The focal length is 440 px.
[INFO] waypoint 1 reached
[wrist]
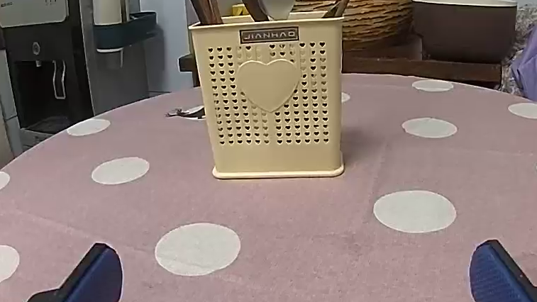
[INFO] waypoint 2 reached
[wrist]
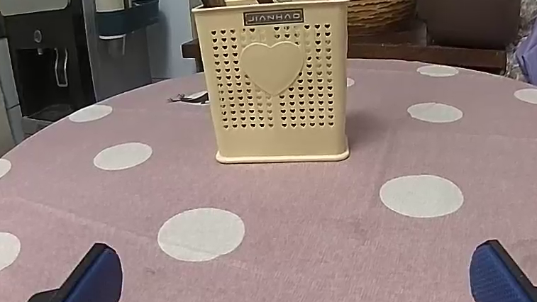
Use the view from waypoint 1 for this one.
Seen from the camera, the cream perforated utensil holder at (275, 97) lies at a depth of 16 inches.
